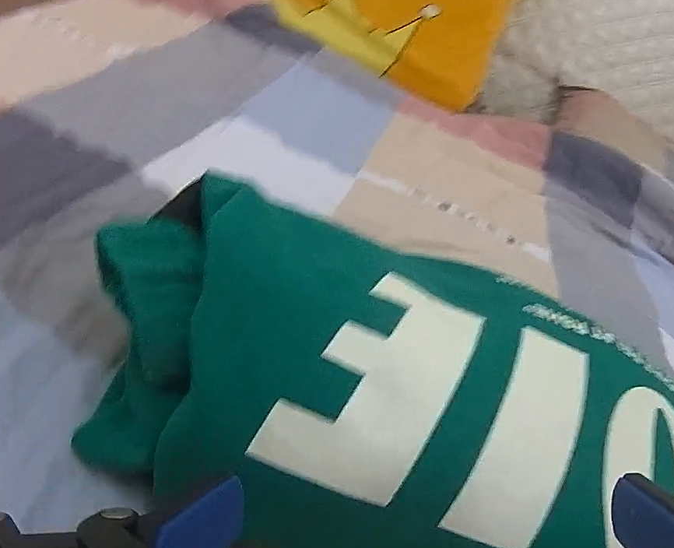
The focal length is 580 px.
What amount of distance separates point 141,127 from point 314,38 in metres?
0.493

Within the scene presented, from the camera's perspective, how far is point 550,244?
65.7 centimetres

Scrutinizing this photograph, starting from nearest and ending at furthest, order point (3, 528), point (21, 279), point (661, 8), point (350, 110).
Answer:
1. point (3, 528)
2. point (21, 279)
3. point (350, 110)
4. point (661, 8)

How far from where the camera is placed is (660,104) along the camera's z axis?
107.8 centimetres

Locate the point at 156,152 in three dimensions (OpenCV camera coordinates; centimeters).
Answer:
(-15.5, -10.4, 47.6)

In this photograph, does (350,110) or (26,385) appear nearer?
(26,385)

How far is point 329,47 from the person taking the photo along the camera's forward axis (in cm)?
90.7

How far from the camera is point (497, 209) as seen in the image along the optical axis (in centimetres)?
67.2

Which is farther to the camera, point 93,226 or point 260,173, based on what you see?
point 260,173

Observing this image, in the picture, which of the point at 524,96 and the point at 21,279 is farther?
the point at 524,96

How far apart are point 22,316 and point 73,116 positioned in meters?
0.262

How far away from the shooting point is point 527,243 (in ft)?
2.066

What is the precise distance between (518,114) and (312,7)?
48.5 centimetres

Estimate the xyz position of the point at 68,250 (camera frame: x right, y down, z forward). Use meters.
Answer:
(-0.167, -0.018, 0.336)

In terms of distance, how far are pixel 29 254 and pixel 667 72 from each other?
1211 mm

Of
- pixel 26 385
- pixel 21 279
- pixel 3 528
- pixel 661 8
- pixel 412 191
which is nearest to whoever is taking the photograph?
pixel 3 528

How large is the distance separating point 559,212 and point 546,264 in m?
0.179

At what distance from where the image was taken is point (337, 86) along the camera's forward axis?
793 millimetres

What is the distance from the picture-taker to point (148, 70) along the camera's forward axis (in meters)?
0.609

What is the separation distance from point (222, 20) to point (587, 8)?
0.728m

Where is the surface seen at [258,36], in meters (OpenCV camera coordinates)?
(-0.128, -0.361, 0.834)

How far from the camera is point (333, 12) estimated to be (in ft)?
3.173

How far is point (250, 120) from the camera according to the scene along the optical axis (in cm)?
60.2
